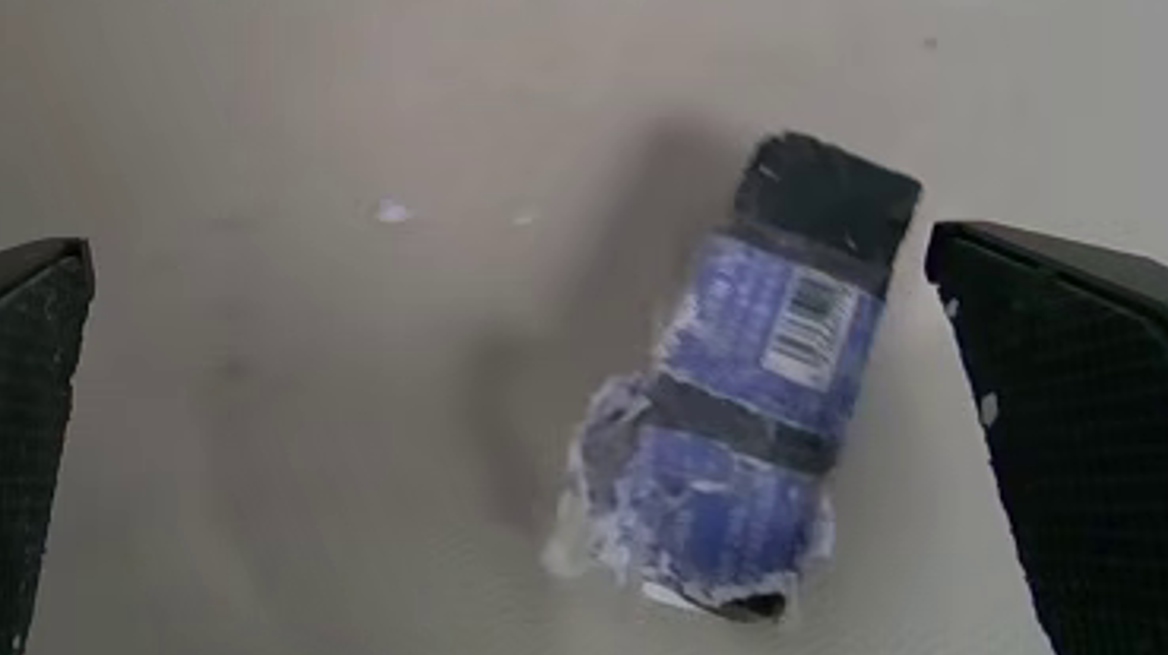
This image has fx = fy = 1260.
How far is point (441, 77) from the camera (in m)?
0.127
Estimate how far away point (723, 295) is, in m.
0.104
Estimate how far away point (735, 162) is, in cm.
12.2
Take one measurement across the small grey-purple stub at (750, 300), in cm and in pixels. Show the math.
Actual size: about 4.2 cm
Edge pixels: (674, 601), (793, 135)
Size in the image = sqrt((793 - 674)^2 + (601 - 135)^2) = 481 px
